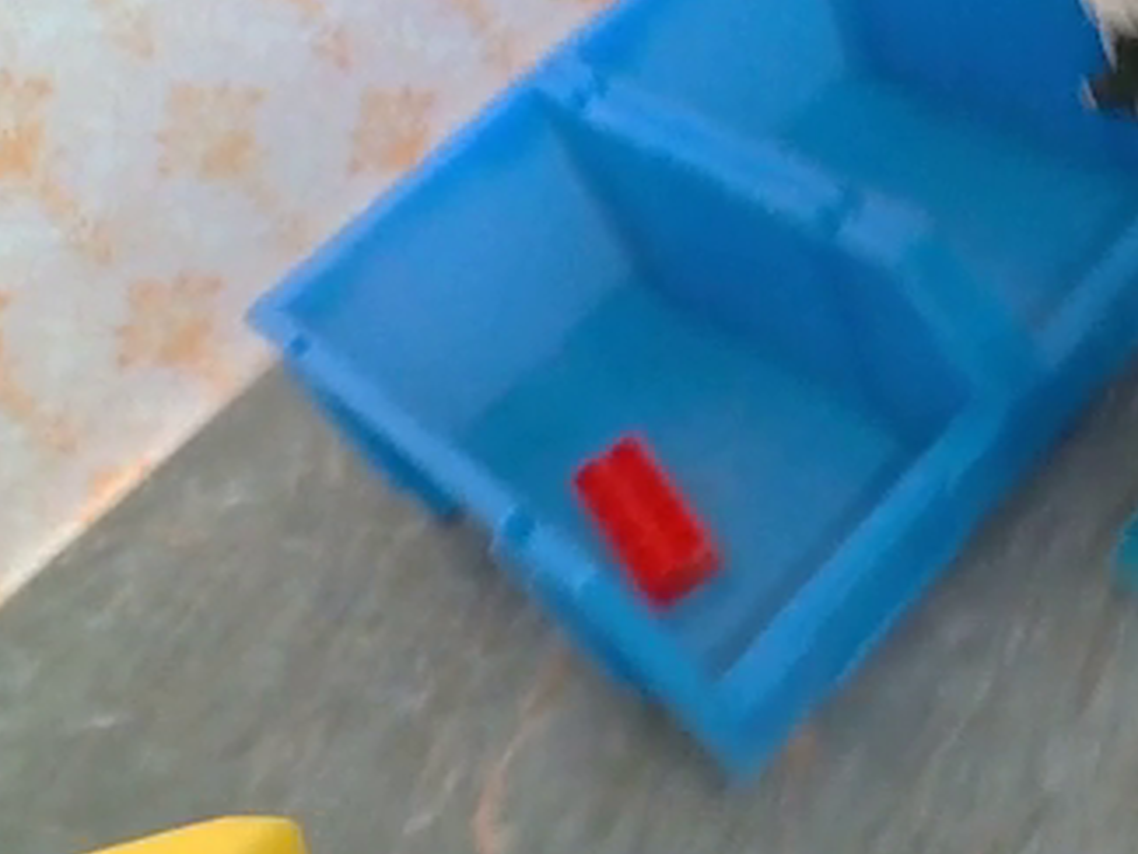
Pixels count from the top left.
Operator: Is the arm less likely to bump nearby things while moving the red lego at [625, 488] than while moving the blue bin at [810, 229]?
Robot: yes
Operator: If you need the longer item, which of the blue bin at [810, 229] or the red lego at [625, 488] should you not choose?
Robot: the red lego
